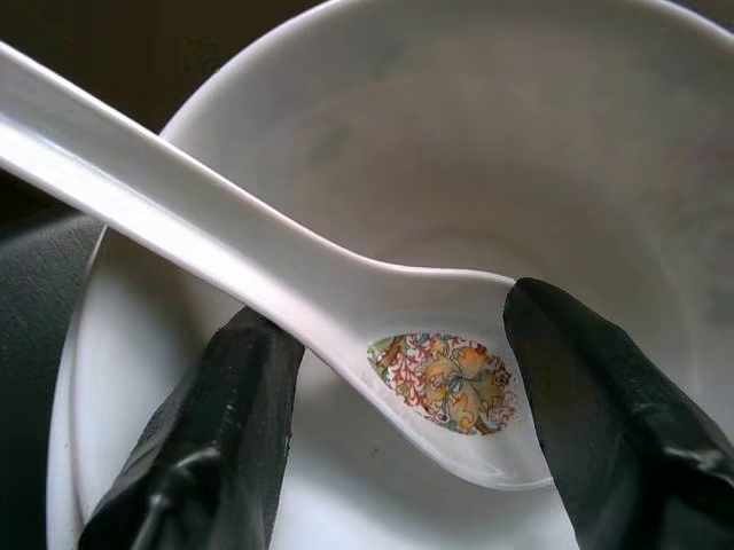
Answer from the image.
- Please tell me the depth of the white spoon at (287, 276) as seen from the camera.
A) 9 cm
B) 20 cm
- A
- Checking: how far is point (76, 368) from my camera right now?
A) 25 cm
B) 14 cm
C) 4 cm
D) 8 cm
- D
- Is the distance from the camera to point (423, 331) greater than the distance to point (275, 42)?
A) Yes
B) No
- A
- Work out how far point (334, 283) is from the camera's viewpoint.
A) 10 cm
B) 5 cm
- A
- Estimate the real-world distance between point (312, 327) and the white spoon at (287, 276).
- 1 cm.
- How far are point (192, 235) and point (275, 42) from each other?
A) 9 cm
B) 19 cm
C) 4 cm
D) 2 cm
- C
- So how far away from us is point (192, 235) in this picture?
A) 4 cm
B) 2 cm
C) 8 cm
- C
